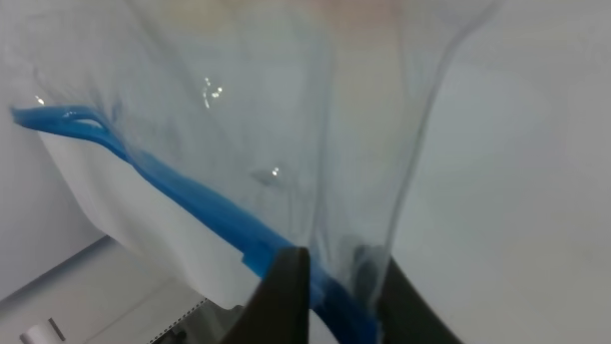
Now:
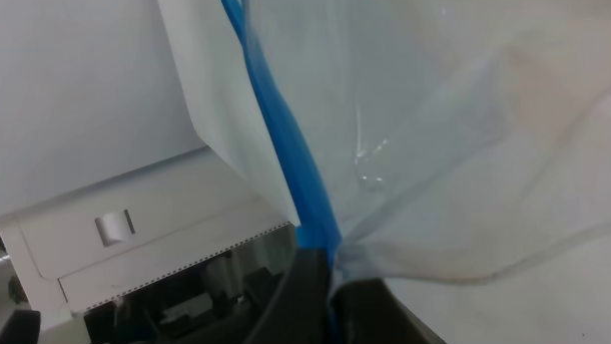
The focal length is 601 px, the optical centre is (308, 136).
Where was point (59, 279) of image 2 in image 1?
out of view
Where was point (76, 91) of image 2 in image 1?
out of view
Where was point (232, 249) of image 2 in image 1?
[173, 328]
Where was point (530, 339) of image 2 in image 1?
hidden
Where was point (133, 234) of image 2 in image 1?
[64, 341]
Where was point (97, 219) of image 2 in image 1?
[22, 335]
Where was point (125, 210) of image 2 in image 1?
[49, 319]
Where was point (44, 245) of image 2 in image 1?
out of view
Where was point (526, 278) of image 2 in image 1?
hidden
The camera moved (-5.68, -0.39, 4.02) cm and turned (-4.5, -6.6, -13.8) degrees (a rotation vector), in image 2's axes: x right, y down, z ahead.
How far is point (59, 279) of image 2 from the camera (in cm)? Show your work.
Match in image 1: out of view, so can't triangulate
Depth by eye ≈ 128.8 cm
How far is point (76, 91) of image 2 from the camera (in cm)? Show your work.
Match in image 1: out of view, so can't triangulate
Depth by eye ≈ 76.6 cm
